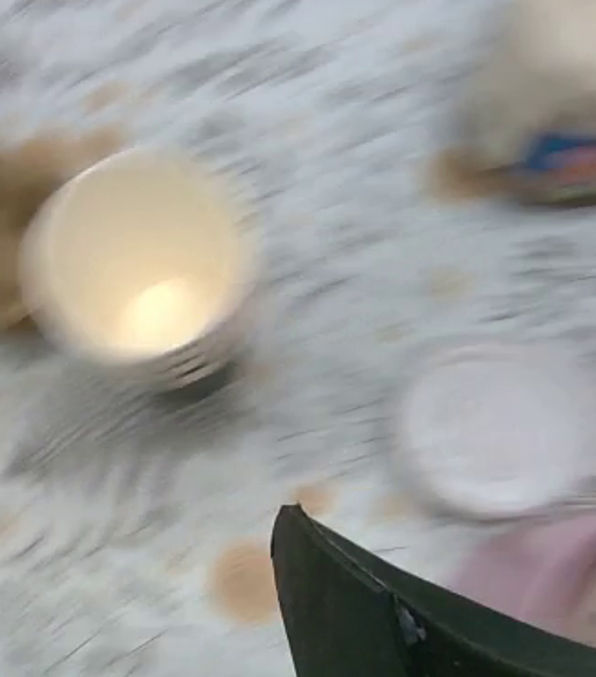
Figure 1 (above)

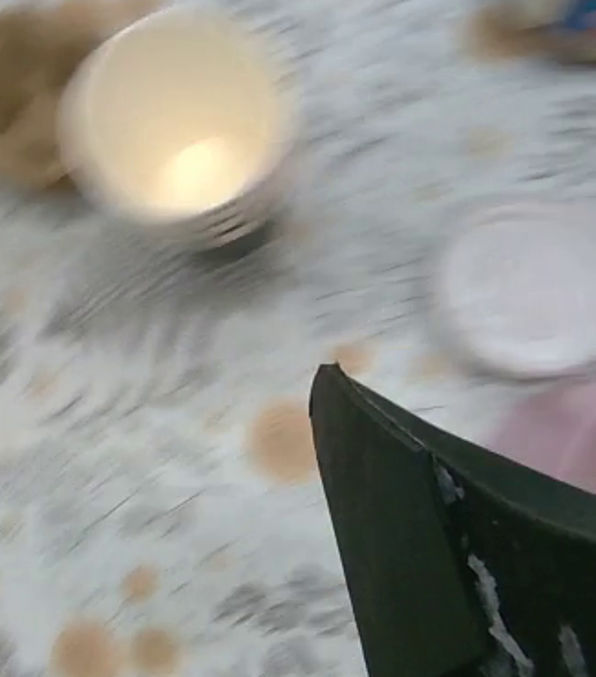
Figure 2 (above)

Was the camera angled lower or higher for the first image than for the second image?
higher
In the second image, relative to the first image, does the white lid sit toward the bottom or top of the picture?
top
